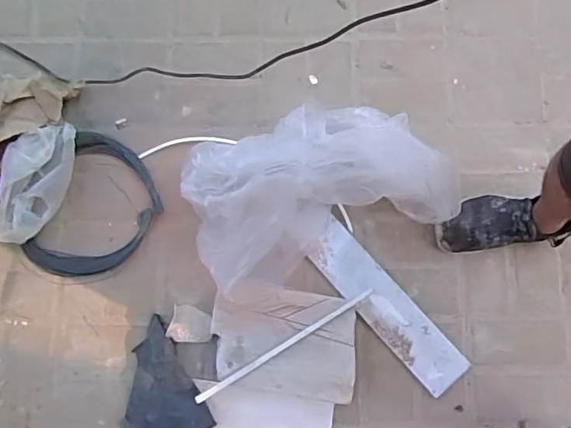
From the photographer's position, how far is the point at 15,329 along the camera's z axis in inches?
42.92

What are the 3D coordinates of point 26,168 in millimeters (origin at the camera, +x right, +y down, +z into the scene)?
(-525, -93, 1063)

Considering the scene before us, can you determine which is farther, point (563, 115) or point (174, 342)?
point (563, 115)

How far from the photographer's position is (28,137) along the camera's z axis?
107.2 centimetres

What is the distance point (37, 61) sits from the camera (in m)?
1.186

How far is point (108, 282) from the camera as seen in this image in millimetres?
1097

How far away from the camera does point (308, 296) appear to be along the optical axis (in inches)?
40.73

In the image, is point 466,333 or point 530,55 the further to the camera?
point 530,55

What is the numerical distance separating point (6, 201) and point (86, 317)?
11.31 inches

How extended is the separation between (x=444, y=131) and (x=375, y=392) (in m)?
0.582

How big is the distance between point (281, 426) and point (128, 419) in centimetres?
30.4

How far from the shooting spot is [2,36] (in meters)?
1.194

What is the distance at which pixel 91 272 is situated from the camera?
1098mm

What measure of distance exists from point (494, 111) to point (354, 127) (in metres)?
0.349

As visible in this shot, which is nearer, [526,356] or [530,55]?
[526,356]

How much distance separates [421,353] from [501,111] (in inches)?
22.37

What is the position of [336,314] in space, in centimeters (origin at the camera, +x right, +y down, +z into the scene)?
(10.0, 19.7, 102.4)

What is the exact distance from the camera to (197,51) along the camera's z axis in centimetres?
119.9

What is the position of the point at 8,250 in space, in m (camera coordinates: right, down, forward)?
(-0.585, 0.078, 1.109)

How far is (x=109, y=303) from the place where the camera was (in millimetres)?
1098

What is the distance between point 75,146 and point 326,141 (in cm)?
52.6
